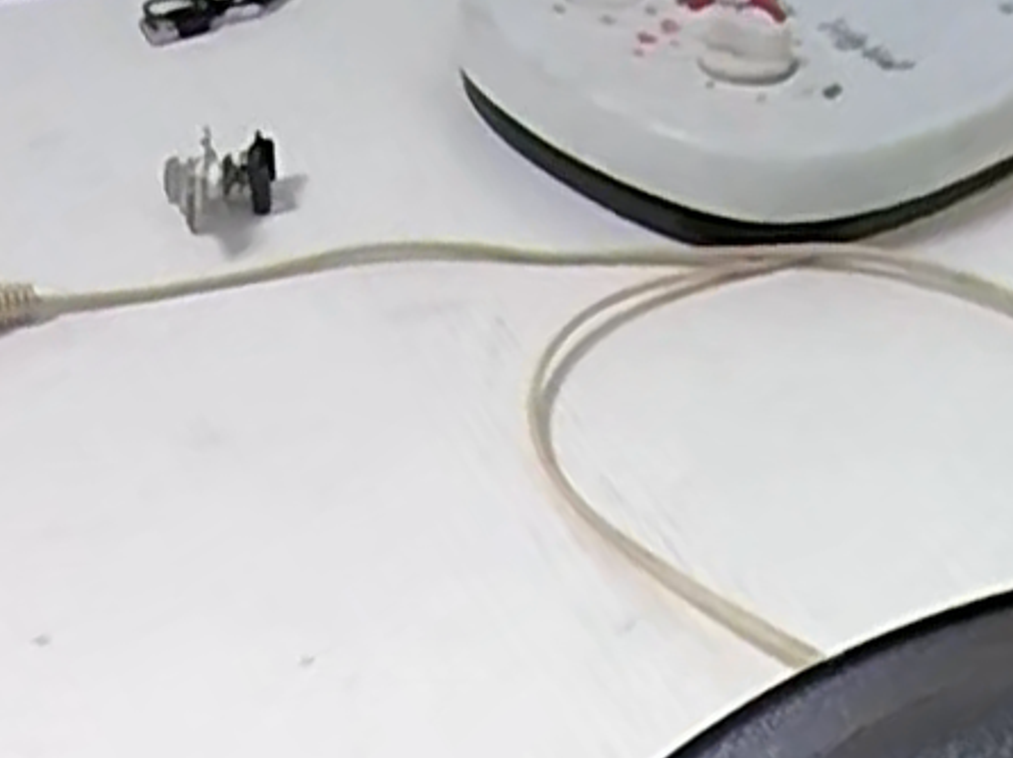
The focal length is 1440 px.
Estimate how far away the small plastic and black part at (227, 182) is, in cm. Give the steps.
Opposite edges: (162, 180), (277, 180)
Real size: about 3.8 cm
Size in pixels = 277 - 162 = 115 px
Distance from the camera = focal length * real size / size in pixels = 1440 * 3.8 / 115 = 47.6 cm
